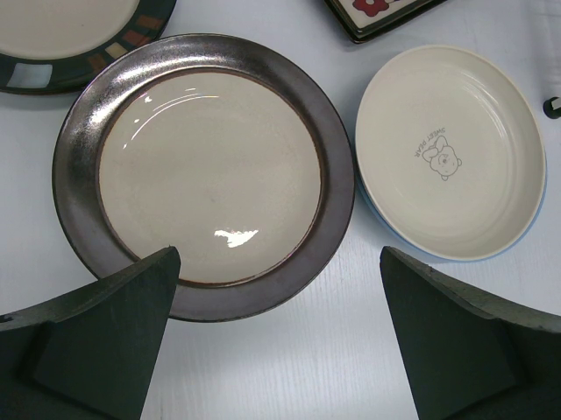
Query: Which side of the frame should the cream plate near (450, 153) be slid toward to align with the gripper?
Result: Left.
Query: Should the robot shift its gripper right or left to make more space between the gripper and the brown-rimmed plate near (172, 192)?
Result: Right.
